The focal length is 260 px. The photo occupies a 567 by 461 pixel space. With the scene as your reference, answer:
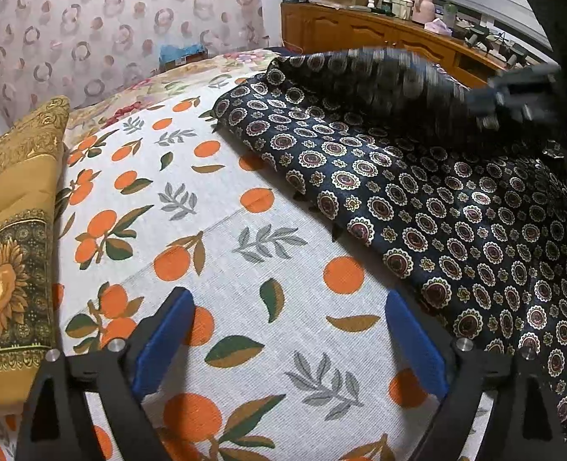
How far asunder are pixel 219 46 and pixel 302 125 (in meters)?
2.017

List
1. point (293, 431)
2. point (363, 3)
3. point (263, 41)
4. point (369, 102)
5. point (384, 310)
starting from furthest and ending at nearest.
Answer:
point (263, 41)
point (363, 3)
point (369, 102)
point (384, 310)
point (293, 431)

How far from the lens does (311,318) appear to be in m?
0.114

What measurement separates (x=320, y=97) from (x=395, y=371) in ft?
0.650

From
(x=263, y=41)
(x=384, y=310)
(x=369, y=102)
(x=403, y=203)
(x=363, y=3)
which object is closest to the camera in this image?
(x=384, y=310)

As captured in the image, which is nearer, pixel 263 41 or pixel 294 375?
pixel 294 375

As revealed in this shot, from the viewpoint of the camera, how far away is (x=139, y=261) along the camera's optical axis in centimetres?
13.0

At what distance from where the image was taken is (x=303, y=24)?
1516 mm

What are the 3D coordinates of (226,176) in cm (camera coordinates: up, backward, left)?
(3.6, -16.7, 3.8)

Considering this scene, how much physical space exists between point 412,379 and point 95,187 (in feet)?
0.809

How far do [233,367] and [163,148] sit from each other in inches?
6.82

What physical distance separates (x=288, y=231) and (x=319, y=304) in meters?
0.044

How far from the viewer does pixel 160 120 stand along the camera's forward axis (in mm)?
218

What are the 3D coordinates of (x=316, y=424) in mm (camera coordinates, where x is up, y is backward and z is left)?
(-82, -85, -13)

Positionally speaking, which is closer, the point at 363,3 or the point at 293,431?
the point at 293,431

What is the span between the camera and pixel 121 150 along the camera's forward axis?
0.635ft

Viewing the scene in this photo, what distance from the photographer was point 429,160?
16.3cm

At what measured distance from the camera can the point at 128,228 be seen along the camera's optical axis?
143 mm

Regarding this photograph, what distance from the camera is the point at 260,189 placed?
16.0 cm

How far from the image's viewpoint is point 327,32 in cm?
138.8

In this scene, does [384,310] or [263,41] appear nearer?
[384,310]

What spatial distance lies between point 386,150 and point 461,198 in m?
0.063

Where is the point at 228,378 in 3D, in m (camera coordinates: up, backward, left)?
(-0.064, -0.097, 0.024)
